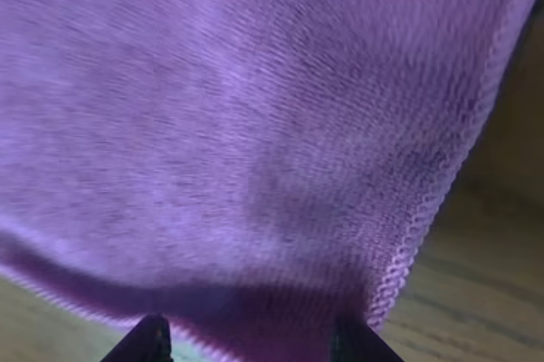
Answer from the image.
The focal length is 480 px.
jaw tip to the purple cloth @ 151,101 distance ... 6.7 cm
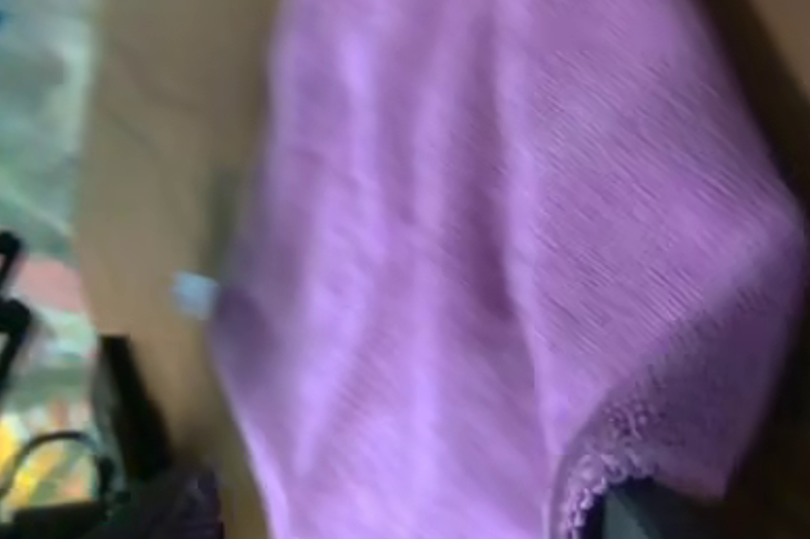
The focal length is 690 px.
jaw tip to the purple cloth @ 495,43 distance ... 12.4 cm
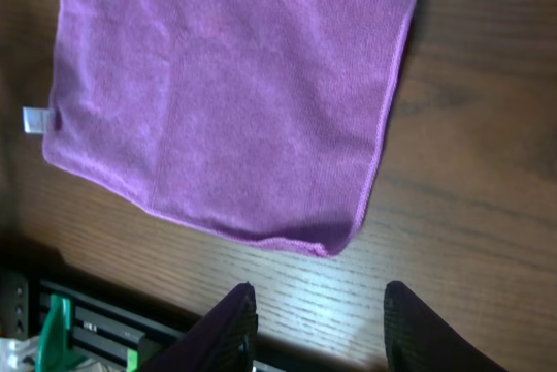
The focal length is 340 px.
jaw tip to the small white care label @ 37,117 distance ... 31.7 cm
